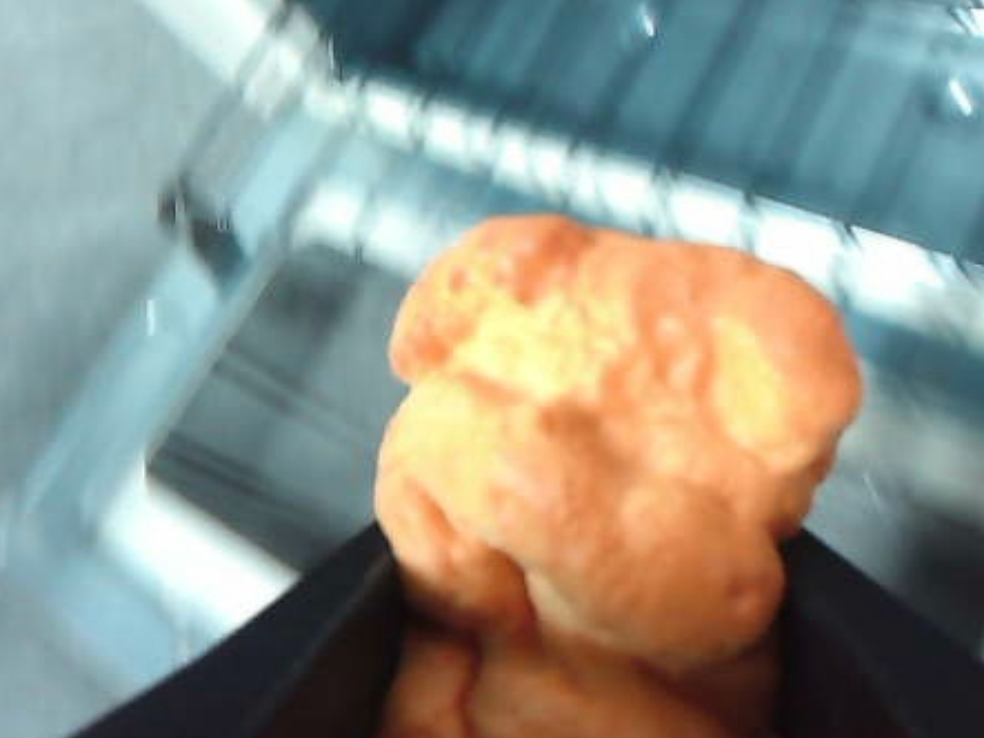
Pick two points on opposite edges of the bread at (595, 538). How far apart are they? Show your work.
Actual size: about 4.1 cm
Edge pixels: (375, 514), (782, 559)
Size in pixels = sqrt((782 - 375)^2 + (559 - 514)^2) = 409 px
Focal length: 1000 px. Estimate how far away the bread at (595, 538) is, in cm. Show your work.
Depth = focal length * actual size / size in pixels = 1000 * 4.1 / 409 = 10.0 cm
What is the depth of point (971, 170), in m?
0.271
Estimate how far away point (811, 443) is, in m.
0.097
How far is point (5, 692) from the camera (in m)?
0.316
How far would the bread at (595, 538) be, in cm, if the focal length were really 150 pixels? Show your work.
Depth = focal length * actual size / size in pixels = 150 * 4.1 / 409 = 1.5 cm
